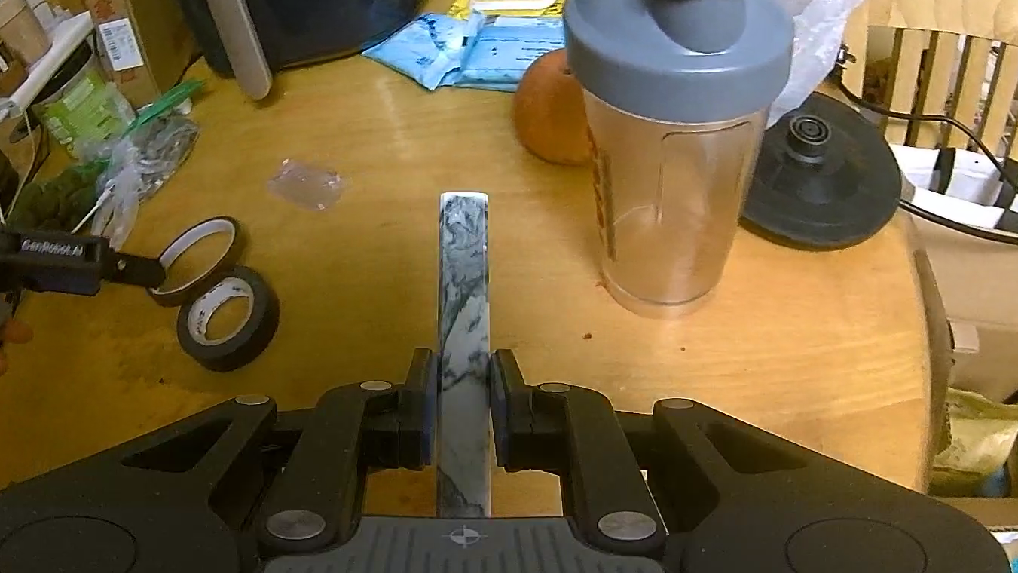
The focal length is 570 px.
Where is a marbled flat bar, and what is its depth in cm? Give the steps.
Pixel: (463, 277)
Opposite edges: (436, 355), (490, 354)
Size in pixels = sqrt((490 - 436)**2 + (355 - 354)**2) = 54 px
Physical size ~ 1.3 cm
Depth = focal length * physical size / size in pixels = 570 * 1.3 / 54 = 13.7 cm
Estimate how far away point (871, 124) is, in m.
0.33
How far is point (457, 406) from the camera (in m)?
0.13
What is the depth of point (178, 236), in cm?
43.5
